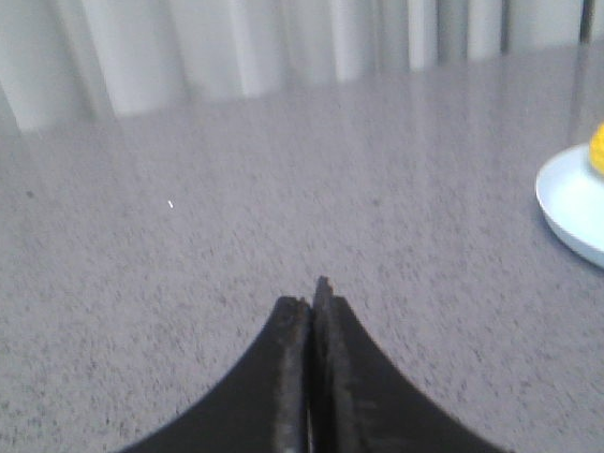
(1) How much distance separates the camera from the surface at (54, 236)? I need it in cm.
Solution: 46.6 cm.
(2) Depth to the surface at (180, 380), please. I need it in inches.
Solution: 11.9 in.
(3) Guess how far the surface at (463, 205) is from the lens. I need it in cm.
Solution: 41.5 cm.
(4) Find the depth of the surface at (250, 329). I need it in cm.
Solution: 33.0 cm.
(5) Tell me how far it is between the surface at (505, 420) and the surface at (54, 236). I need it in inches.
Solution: 15.3 in.
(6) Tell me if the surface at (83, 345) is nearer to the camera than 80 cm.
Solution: Yes.
